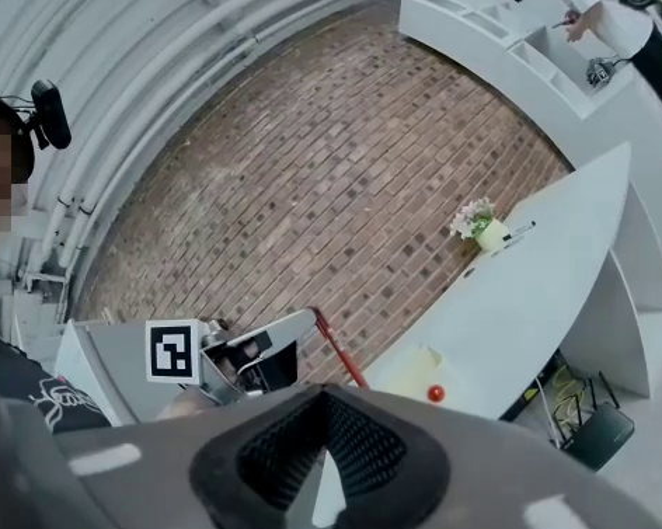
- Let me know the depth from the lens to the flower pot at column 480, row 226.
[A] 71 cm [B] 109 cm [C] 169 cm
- A
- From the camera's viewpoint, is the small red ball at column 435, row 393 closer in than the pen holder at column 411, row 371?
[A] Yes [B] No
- A
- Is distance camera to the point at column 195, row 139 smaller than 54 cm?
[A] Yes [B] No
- B
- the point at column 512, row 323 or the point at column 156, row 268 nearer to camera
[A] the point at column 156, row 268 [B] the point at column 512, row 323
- B
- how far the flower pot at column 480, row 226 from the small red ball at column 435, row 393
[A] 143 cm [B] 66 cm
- B
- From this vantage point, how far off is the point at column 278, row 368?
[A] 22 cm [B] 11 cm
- A
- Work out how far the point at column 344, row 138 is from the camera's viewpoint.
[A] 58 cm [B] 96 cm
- B
